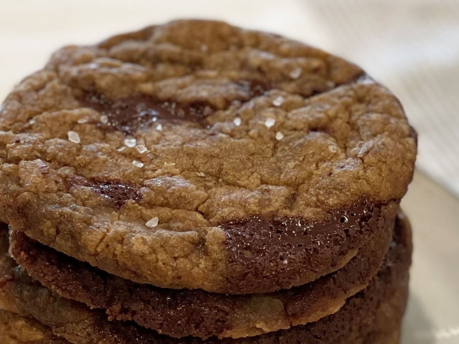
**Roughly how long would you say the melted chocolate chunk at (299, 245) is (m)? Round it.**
0.04 m.

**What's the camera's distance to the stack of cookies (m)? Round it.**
0.35 m.

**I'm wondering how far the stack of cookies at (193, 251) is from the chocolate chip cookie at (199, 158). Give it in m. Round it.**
0.03 m.

